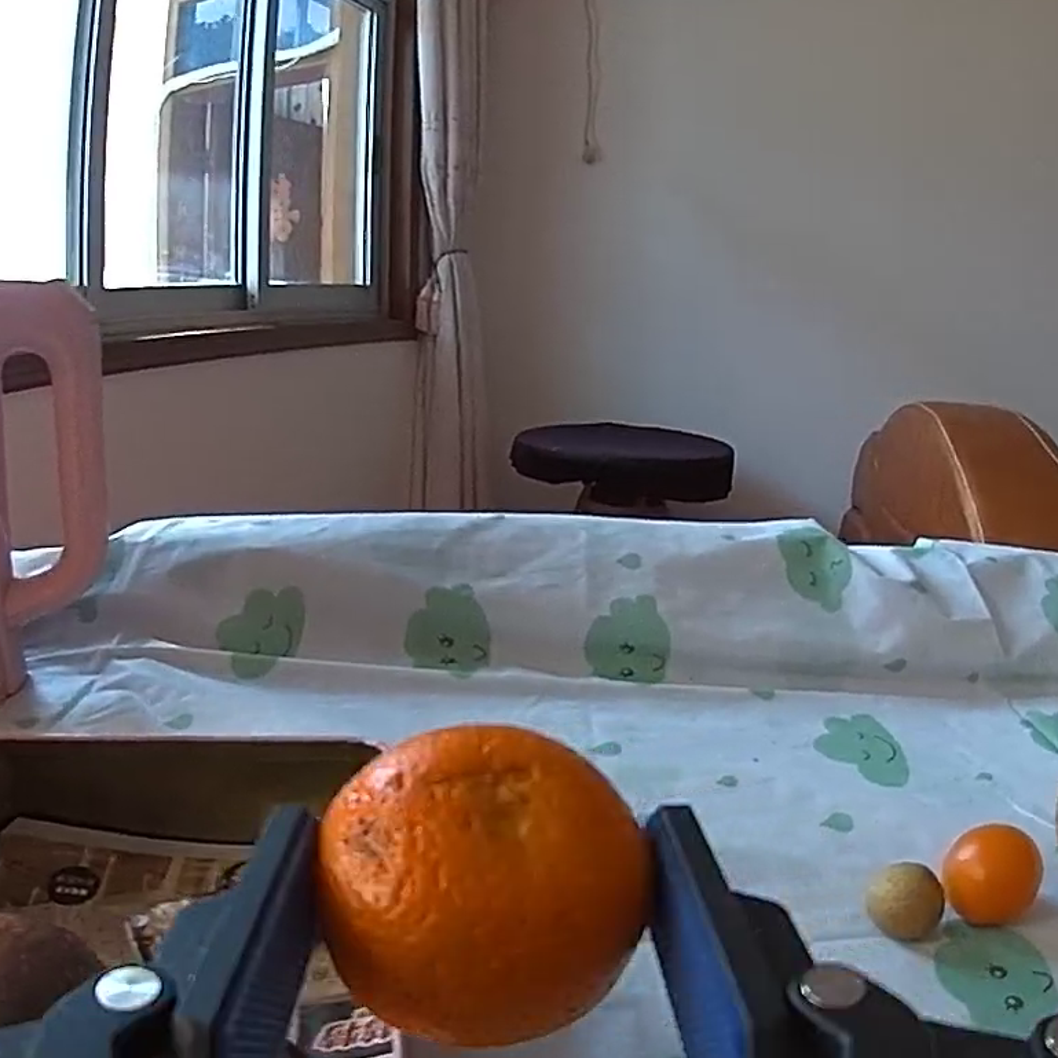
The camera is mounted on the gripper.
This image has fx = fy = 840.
Question: If a torch held at the camera lights two identical objects, which ends up lit more strongly, the small orange at pixel (486, 867) or the brown round fruit at pixel (4, 967)?
Answer: the small orange

Question: If the brown round fruit at pixel (4, 967) tows the small orange at pixel (486, 867) behind it, which way is the pair heading in the image, right or left?
Answer: left

Question: From the camera's angle, does the small orange at pixel (486, 867) head right if it's pushed at the brown round fruit at pixel (4, 967)?
Answer: no

